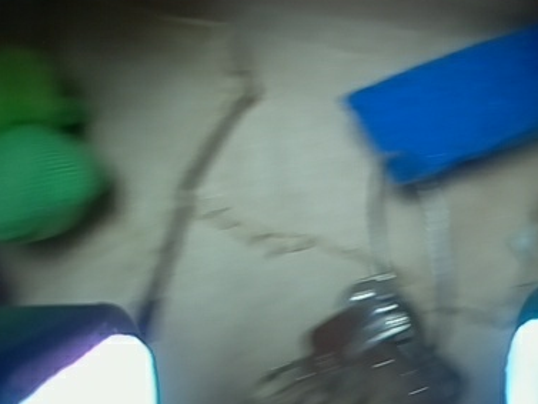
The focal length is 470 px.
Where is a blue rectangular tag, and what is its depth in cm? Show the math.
Position in the image: (493, 97)
Endpoints: (475, 44), (514, 144)
Span in pixels = sqrt((514 - 475)^2 + (144 - 44)^2) = 107 px
True span: about 2.8 cm
Distance from the camera = focal length * true span / span in pixels = 470 * 2.8 / 107 = 12.3 cm
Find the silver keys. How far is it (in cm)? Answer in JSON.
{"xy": [357, 367], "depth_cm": 12.8}
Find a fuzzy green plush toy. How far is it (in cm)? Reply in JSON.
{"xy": [7, 154], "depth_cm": 12.4}
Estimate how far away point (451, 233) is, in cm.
13.5
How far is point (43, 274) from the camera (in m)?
0.146
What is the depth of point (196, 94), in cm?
15.4
